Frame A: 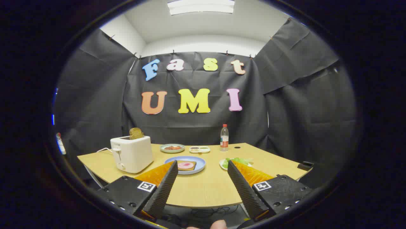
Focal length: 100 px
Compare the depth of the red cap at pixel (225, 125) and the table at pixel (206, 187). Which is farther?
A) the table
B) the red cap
B
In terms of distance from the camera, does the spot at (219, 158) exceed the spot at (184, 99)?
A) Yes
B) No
B
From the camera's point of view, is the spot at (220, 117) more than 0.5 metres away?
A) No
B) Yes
B
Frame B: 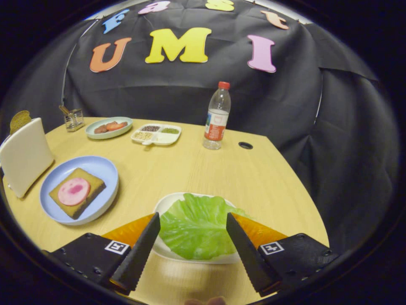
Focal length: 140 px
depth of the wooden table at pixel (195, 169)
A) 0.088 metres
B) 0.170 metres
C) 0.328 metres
C
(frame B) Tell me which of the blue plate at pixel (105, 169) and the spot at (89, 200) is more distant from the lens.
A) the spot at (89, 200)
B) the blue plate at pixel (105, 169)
B
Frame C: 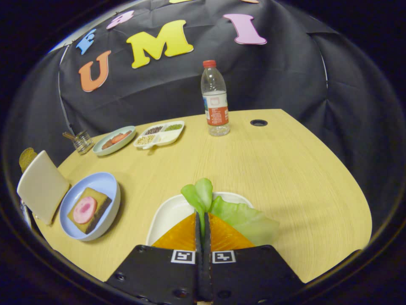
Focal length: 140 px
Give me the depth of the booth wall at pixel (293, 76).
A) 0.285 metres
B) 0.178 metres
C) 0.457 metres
C
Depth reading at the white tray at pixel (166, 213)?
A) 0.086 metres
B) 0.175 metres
B
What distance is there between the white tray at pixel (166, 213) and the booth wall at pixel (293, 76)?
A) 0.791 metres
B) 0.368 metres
A
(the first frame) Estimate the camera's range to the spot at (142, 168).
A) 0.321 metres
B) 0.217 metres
A
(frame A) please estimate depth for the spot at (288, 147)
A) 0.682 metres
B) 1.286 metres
A
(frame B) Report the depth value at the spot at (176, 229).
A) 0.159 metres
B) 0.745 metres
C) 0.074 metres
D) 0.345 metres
A
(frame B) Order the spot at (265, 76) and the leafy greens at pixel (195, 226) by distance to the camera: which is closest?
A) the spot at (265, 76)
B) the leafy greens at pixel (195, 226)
B
